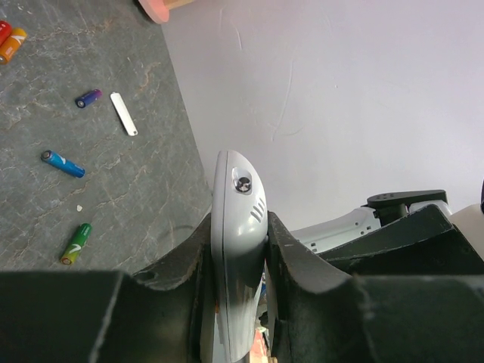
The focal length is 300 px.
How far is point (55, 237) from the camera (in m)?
0.253
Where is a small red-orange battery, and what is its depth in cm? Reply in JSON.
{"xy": [16, 34], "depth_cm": 25.0}
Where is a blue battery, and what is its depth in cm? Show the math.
Position in the image: (49, 156)
Endpoints: (42, 153), (83, 174)
Span in pixels = sqrt((83 - 42)^2 + (174 - 153)^2) = 46 px
Physical span ≈ 4.1 cm
Distance from the camera = focal length * physical span / span in pixels = 300 * 4.1 / 46 = 26.7 cm
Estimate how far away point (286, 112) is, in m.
0.741
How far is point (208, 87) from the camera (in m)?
0.732
